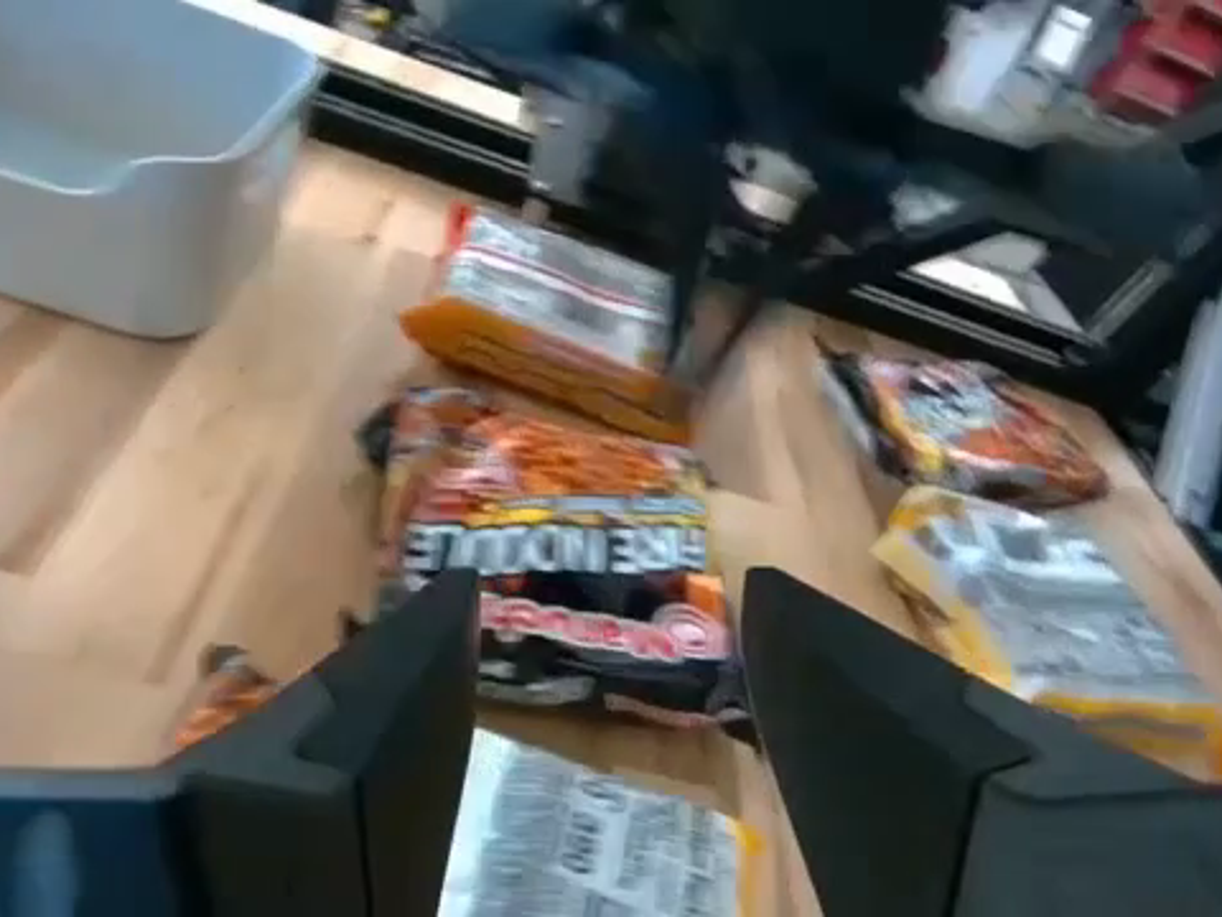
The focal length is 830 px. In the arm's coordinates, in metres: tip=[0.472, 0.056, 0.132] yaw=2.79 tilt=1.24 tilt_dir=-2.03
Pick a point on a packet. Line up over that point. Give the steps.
Packet: at (538, 314)
Spot straight below the gripper: (481, 863)
Gap right in the image ≈ 0.013 m
Gap up in the image ≈ 0.242 m
Image right, in the arm's axes = (cos(yaw), sin(yaw)) = (cos(2.79), sin(2.79)) = (-0.939, 0.344)
Image up, in the arm's axes = (-sin(yaw), cos(yaw)) = (-0.344, -0.939)
Move = gap right × image right + gap up × image up = 0.013 × (-0.939, 0.344) + 0.242 × (-0.344, -0.939) = (-0.095, -0.223) m
Target = tip + move = (0.472, 0.056) + (-0.095, -0.223) = (0.377, -0.167) m
Length of the move = √((-0.095)² + (-0.223)²) = 0.242 m
Lined up before the move (within 0.02 m)? 0.242 ≥ 0.02, so no
